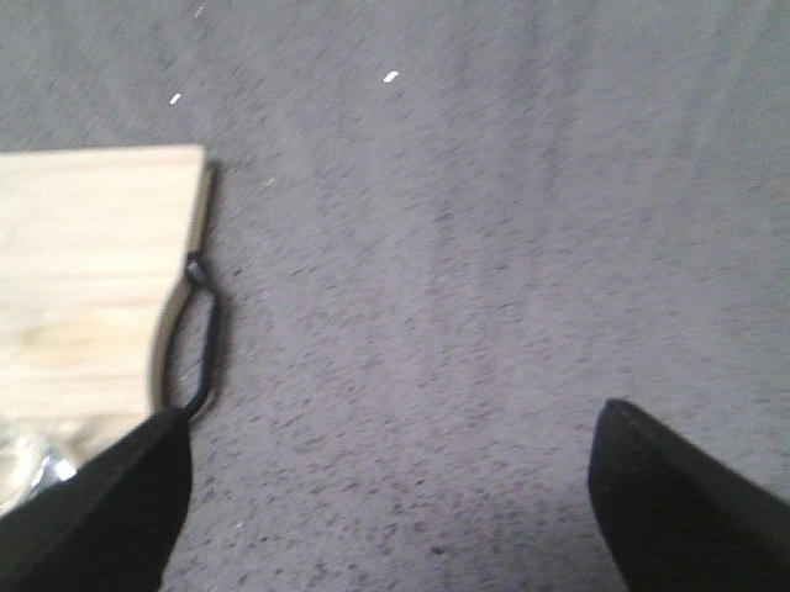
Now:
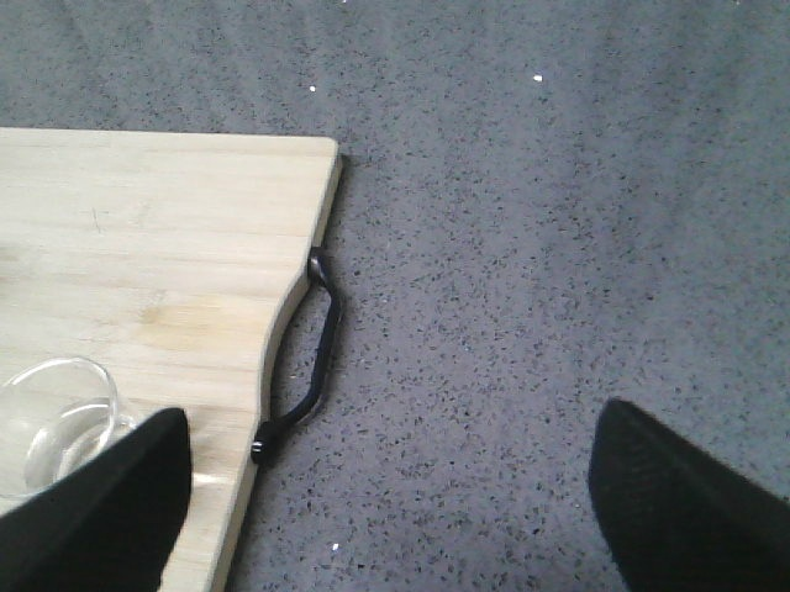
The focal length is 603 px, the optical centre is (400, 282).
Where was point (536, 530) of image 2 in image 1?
[417, 480]
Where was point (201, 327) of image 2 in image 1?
[84, 342]
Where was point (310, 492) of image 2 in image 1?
[210, 481]
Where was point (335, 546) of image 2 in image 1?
[239, 525]
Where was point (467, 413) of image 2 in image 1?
[350, 389]
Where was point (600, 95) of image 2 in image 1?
[449, 88]
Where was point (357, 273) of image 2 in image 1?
[237, 272]
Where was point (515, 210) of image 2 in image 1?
[380, 200]
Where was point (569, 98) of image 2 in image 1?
[422, 92]
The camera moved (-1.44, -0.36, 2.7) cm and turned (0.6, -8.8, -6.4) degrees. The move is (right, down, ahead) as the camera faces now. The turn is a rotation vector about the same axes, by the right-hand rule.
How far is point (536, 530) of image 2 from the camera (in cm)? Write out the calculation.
Same point in image 1: (417, 480)
Lens distortion: small
With the camera's turn undone = (417, 480) rotated by (-0.6, 8.8, 6.4) degrees = (488, 496)
Shift in x = 488 - 536 = -48 px
Pixels from centre = 488 - 400 = 88 px
Depth = (focal length · move right - pixels from centre · move ahead) / shift = (603 · (-1.44) - 88 · 2.7) / (-48) = (-868.32 - 237.6) / (-48) = -1105.92 / (-48) = 23.0 cm
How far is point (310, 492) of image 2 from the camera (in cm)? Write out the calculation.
Same point in image 1: (210, 481)
Lens distortion: small
With the camera's turn undone = (210, 481) rotated by (-0.6, 8.8, 6.4) degrees = (287, 464)
Shift in y = 464 - 492 = -28 px
Pixels from centre = 464 - 282 = 182 px
Depth = (focal length · move down - pixels from centre · move ahead) / shift = (603 · (-0.36) - 182 · 2.7) / (-28) = (-217.08 - 491.4) / (-28) = -708.48 / (-28) = 25.3 cm
